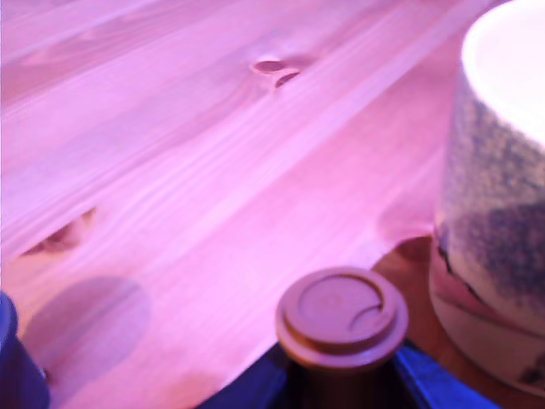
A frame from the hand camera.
- What sign is the cup's horizontal offset from centre if rightward counts as positive, negative or positive?
- positive
- To list the brown coffee capsule seen at (342, 315) ahead of the cup when naming things across the image from one edge to the other, which edge, right or left, do you begin at?
- left
